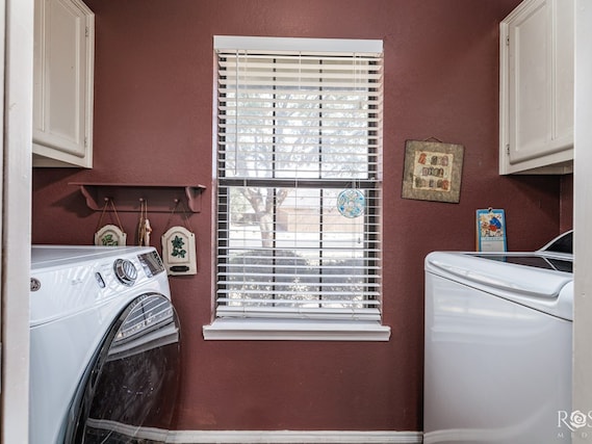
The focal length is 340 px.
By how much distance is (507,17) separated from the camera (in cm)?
155

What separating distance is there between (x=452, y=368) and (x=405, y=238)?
61 centimetres

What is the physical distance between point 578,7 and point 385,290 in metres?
1.32

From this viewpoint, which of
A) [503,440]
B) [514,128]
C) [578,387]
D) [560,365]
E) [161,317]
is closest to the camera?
[578,387]

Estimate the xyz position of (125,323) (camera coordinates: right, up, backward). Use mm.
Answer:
(-466, -278, -922)

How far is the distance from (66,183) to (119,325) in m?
1.00

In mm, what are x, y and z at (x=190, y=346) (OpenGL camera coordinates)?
(-486, -577, -1565)

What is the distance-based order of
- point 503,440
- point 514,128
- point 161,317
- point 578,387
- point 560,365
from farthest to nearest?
point 514,128, point 161,317, point 503,440, point 560,365, point 578,387

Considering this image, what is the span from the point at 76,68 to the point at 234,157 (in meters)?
0.75

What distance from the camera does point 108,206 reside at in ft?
5.14

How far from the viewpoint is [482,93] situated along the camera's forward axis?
5.22ft

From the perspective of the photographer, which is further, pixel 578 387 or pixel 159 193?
pixel 159 193

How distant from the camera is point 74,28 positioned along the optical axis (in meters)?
1.42

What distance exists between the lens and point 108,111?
155 cm

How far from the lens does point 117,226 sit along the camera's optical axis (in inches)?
61.5

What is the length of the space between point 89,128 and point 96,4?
0.57 meters

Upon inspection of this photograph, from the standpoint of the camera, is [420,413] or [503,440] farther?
[420,413]

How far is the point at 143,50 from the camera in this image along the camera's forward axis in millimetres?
1555

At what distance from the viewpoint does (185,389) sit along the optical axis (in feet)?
5.12

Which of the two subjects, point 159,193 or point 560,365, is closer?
point 560,365

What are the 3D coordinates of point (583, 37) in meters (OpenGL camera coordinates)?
(0.35, 0.22, -0.42)

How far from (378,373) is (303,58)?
60.4 inches

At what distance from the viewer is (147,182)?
156 centimetres
